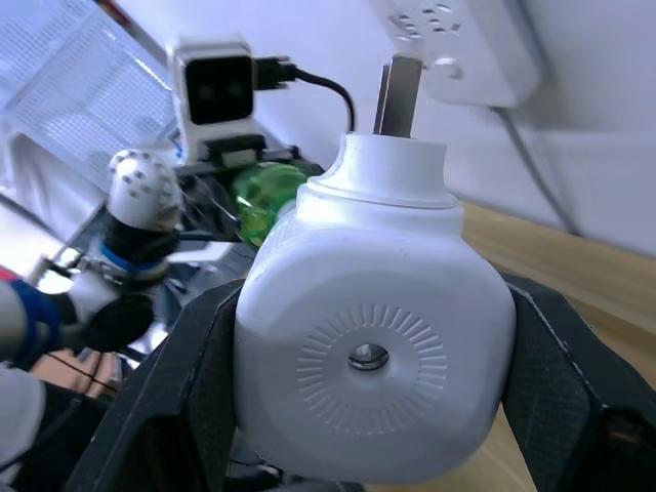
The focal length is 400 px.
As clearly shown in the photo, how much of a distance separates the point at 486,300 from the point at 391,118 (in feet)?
0.14

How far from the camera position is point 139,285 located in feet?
1.22

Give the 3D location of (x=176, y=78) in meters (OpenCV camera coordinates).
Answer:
(-0.083, -0.092, 0.219)

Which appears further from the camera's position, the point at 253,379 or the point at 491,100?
the point at 491,100

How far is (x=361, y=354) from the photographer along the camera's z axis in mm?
84

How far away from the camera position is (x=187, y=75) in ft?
0.69

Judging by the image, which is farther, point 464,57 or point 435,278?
point 464,57

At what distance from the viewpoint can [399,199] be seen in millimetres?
79

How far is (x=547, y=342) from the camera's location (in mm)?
69

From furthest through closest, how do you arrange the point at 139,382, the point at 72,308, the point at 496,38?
the point at 72,308 > the point at 496,38 > the point at 139,382

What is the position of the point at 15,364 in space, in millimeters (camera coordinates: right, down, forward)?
(-254, 97, 322)

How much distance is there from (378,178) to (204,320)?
4.3 centimetres

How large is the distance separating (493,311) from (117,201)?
0.31m

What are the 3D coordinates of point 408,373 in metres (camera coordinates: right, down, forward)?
(0.016, 0.026, 0.081)

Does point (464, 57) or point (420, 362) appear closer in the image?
point (420, 362)

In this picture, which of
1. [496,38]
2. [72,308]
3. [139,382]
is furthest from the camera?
[72,308]

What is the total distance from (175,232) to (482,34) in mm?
280

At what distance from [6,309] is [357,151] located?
354 mm

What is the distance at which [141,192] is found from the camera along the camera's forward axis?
12.33 inches

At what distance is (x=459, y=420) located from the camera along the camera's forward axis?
0.271 ft

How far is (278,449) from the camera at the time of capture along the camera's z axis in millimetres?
82

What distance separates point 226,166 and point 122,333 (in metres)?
0.24

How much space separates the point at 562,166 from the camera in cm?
32.6
